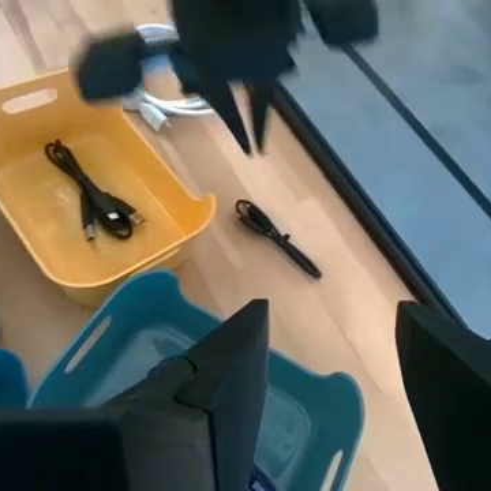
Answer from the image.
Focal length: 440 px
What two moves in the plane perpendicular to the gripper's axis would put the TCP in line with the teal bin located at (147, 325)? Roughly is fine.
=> Left: 5 inches / down: 6 inches
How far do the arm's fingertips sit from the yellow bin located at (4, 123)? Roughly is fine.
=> About 16 inches
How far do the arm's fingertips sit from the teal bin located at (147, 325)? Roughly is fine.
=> About 12 inches
